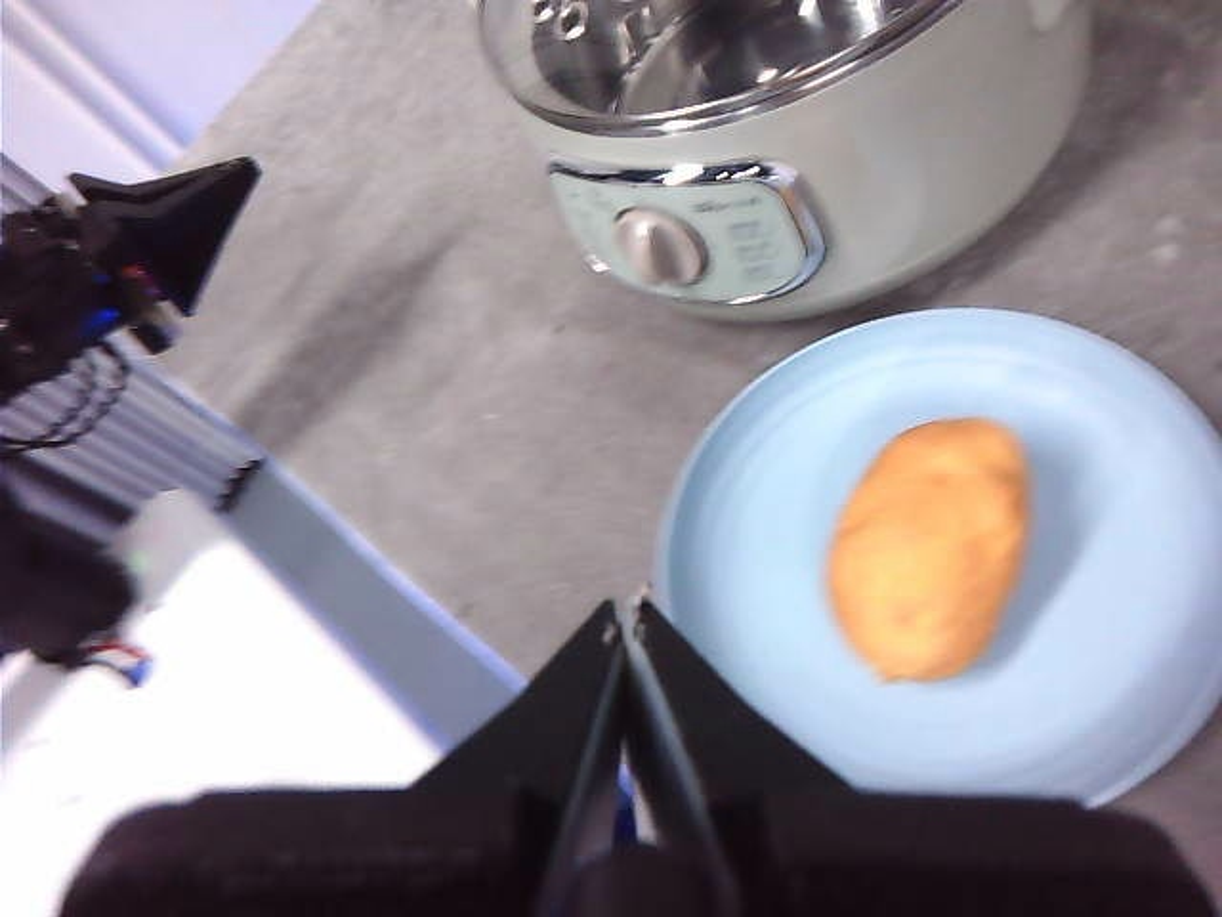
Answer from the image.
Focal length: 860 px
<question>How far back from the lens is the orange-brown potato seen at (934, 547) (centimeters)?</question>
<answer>27.5 cm</answer>
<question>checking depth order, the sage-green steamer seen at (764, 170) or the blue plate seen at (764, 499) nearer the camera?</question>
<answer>the sage-green steamer</answer>
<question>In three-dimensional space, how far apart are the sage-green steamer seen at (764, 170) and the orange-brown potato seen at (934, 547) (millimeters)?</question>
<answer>144 mm</answer>
